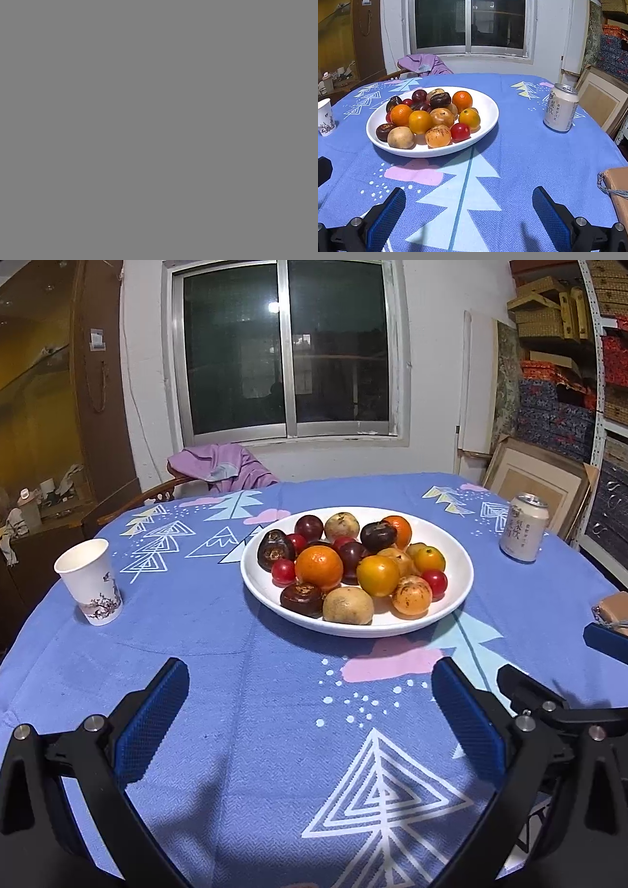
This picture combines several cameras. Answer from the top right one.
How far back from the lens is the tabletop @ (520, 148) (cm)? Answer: 25.5
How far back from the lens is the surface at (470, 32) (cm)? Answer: 128.5
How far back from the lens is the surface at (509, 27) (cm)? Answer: 125.0
